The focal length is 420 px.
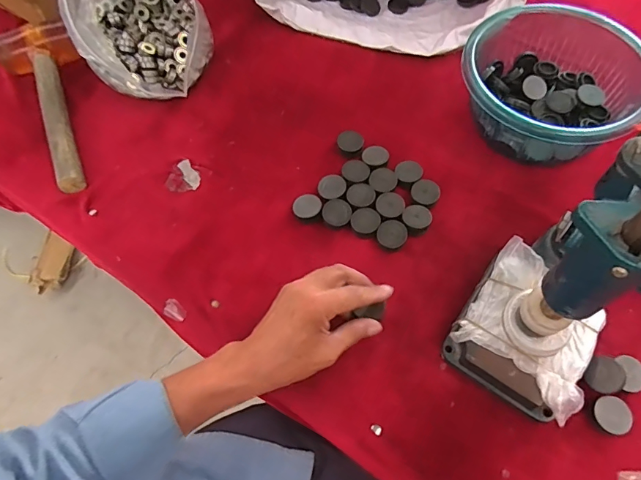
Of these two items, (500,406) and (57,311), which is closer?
(500,406)

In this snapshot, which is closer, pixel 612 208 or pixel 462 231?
pixel 612 208

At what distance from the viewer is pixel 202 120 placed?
57.1 centimetres

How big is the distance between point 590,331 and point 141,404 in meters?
0.400

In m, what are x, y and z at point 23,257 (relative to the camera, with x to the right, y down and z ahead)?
(-0.958, 0.058, 1.440)

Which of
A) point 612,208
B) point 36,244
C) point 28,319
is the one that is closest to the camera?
point 612,208

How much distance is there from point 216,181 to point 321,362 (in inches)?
10.78

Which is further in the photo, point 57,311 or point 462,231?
point 57,311

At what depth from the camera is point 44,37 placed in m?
0.627

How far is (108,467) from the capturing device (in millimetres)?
331

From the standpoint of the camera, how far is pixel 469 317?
0.392 m

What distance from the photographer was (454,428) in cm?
38.0

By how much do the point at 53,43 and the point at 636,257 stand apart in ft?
2.444

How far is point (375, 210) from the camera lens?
1.564 ft

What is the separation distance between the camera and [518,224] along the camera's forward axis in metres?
0.466

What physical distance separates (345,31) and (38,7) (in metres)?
0.453

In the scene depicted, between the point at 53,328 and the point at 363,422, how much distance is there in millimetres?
1173

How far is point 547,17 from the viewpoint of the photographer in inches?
20.75

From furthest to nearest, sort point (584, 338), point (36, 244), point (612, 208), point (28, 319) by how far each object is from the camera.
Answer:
point (36, 244) → point (28, 319) → point (584, 338) → point (612, 208)

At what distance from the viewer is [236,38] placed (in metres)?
0.640

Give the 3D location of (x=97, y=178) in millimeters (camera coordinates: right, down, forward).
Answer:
(-272, -75, 538)

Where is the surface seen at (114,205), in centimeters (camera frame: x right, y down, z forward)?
(-24.6, -4.2, 52.6)

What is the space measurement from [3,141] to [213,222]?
32.0 centimetres
